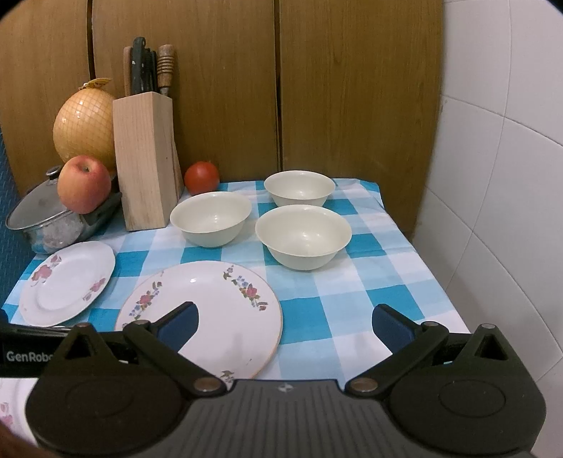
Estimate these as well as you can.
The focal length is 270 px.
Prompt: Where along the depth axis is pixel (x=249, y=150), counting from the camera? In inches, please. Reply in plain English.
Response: Looking through the camera, pixel (x=249, y=150) is about 20.3 inches away.

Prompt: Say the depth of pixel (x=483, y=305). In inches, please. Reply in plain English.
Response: Relative to the camera, pixel (x=483, y=305) sits at a depth of 15.9 inches.

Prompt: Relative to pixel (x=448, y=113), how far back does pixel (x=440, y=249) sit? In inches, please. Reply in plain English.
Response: Compared with pixel (x=448, y=113), pixel (x=440, y=249) is farther from the lens by 3.6 inches.

